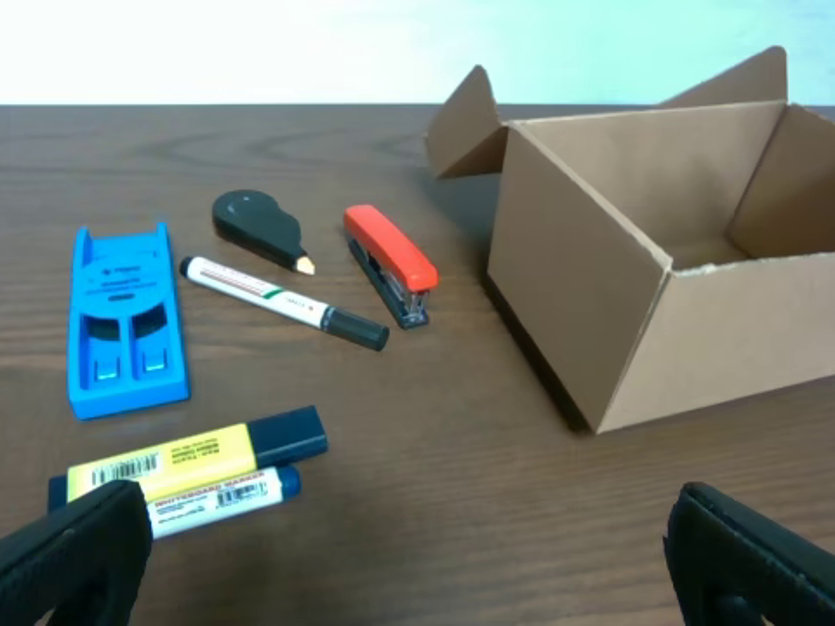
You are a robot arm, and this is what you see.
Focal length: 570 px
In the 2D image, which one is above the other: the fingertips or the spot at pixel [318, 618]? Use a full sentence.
In the 2D image, the fingertips are above the spot at pixel [318, 618].
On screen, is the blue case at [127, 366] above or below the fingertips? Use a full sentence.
In the picture, the blue case at [127, 366] is above the fingertips.
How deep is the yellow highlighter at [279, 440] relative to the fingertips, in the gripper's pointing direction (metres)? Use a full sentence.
The remaining forward travel before the fingers are even with the yellow highlighter at [279, 440] is 0.134 metres.
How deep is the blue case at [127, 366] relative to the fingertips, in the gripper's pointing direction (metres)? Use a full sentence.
The remaining forward travel before the fingers are even with the blue case at [127, 366] is 0.166 metres.
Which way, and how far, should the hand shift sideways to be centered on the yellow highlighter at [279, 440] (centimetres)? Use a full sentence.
To line the gripper up with the yellow highlighter at [279, 440], it needs to move 5.6 centimetres to the left.
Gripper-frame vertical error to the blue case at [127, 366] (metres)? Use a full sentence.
The up/down offset of the blue case at [127, 366] from the tool axis, in the tool frame, is 0.073 metres down.
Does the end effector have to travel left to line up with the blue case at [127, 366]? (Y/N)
Y.
